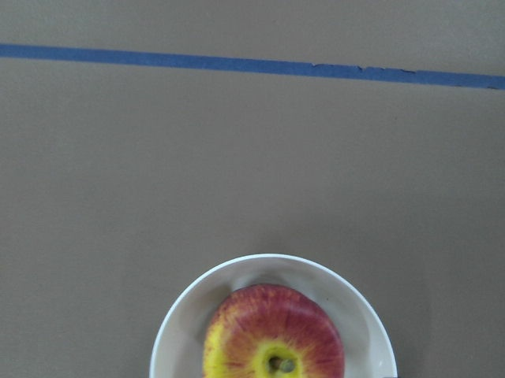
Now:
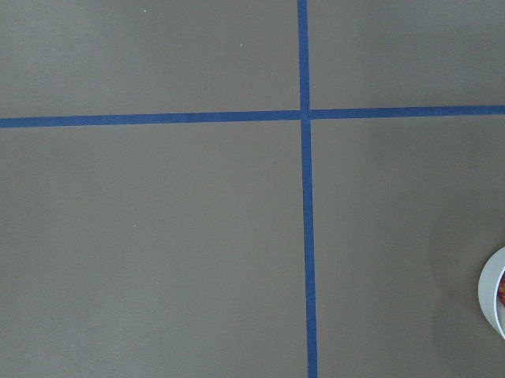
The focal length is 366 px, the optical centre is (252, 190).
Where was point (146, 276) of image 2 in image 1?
out of view
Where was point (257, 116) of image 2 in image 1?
out of view
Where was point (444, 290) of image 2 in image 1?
[139, 336]
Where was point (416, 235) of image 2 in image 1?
[108, 240]
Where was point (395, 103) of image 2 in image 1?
[110, 45]
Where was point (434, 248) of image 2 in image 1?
[132, 265]
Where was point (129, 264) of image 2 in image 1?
out of view
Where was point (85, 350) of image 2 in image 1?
out of view
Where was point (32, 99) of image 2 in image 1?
out of view
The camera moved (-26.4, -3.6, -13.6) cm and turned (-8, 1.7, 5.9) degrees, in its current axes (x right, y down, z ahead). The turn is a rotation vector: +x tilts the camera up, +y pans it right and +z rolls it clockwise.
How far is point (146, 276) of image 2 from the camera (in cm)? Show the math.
Match in image 1: out of view, so can't triangulate
Depth by eye ≈ 37.1 cm
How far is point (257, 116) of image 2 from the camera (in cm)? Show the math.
Match in image 1: out of view, so can't triangulate
Depth by eye ≈ 37.1 cm
